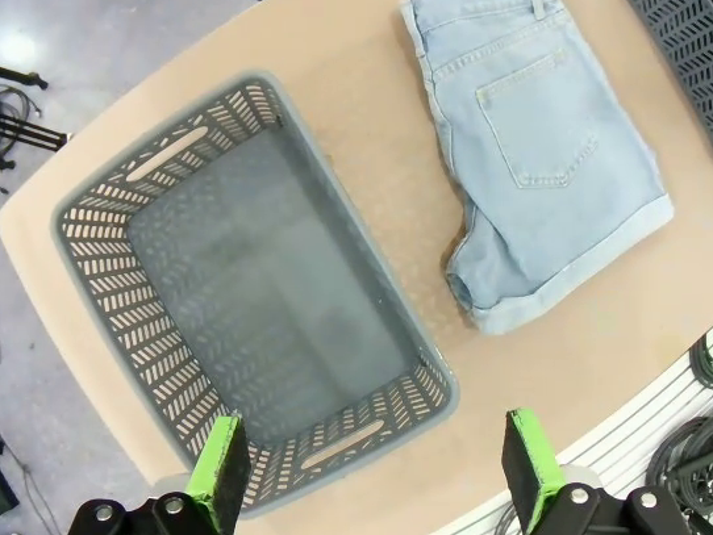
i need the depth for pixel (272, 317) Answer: 18.2 inches
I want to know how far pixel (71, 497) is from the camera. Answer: 55.3 inches
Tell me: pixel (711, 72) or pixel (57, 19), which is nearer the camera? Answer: pixel (711, 72)
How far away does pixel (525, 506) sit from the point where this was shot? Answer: 4.2 inches
